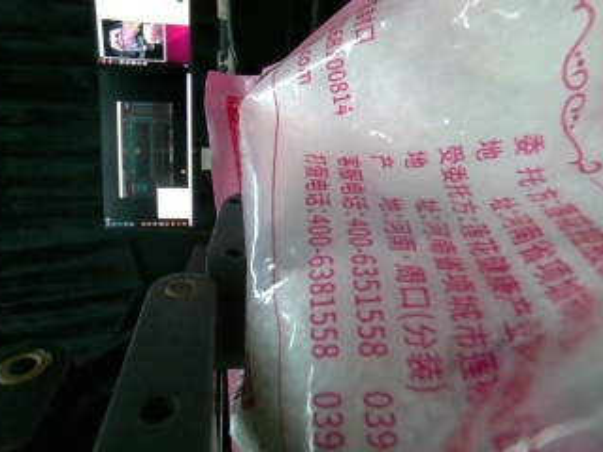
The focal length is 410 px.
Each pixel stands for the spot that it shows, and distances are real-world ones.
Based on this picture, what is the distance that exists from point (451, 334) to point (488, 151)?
50 millimetres

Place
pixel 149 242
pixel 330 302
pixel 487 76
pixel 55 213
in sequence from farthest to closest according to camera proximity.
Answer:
pixel 55 213 → pixel 149 242 → pixel 487 76 → pixel 330 302

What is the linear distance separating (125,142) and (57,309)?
1.142 metres

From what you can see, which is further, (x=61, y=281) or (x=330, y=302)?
(x=61, y=281)

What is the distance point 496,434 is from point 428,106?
0.074 m

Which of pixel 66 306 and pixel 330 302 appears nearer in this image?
pixel 330 302

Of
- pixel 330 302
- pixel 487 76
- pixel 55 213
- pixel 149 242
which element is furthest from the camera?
pixel 55 213

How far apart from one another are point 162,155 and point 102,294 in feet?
3.210

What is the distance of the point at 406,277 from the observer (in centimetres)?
7.9

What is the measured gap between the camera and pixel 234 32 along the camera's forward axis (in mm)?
1285

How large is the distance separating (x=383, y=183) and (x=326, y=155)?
16 mm

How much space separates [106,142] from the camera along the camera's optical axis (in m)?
1.977

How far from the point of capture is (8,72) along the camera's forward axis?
2.214 metres

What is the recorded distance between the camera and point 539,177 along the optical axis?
9.7 centimetres

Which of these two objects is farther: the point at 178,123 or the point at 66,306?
the point at 66,306

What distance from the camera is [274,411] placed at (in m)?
0.069

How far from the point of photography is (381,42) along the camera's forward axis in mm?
103

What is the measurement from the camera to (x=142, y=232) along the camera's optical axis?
2027mm

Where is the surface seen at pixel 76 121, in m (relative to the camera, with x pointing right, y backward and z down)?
(-1.306, -2.296, -0.607)

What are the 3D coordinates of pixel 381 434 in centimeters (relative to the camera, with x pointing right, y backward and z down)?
(1.2, -6.5, 3.3)

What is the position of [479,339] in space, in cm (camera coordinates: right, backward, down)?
(3.2, -7.4, 2.0)

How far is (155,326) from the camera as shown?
0.068 meters

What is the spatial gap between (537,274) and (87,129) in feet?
8.646
